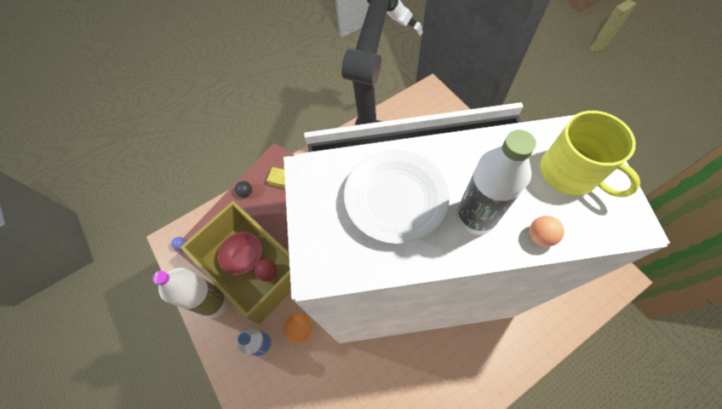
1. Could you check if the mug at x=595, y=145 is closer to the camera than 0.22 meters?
Nope
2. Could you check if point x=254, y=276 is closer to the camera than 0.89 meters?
Nope
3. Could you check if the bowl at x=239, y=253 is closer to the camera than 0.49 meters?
Nope
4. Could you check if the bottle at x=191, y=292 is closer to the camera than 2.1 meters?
Yep
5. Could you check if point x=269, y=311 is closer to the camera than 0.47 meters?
Nope
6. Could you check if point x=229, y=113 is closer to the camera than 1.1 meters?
Nope
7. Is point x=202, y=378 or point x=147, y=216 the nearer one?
Between point x=202, y=378 and point x=147, y=216, the one closer to the camera is point x=202, y=378.
